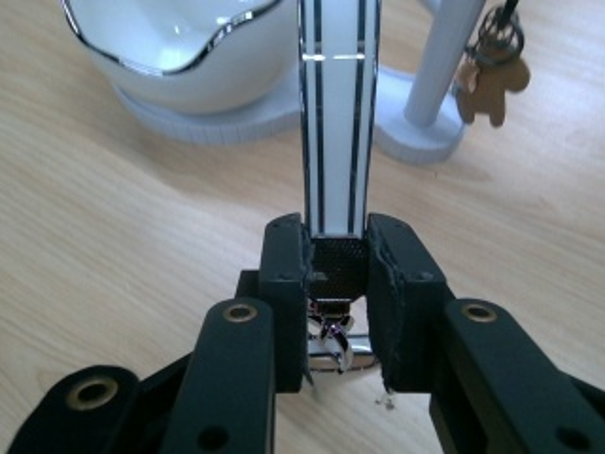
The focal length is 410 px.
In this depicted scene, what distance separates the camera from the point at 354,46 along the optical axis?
0.079 meters

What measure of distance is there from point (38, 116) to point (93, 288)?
134 mm

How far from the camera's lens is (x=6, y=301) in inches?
8.41

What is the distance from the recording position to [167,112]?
0.254 m

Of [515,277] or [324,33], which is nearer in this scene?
[324,33]

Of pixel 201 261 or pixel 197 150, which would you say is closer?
pixel 201 261

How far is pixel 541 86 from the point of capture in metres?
0.280

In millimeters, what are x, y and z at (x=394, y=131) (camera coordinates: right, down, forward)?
(55, -57, 247)

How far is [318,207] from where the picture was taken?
9.5cm

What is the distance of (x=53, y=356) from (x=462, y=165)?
248 mm

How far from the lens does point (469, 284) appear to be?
218mm

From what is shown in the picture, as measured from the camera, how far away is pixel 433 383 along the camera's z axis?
78 mm

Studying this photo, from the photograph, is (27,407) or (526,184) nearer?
(27,407)

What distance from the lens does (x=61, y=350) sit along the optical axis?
0.665ft

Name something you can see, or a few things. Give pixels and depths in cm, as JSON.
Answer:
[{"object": "pole", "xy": [445, 65], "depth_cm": 21.1}, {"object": "brown gingerbread-man key charm", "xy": [490, 80], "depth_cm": 20.7}]

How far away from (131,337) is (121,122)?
0.142m

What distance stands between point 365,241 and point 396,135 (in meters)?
0.164

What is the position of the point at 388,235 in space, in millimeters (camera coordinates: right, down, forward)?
(19, 2, 93)
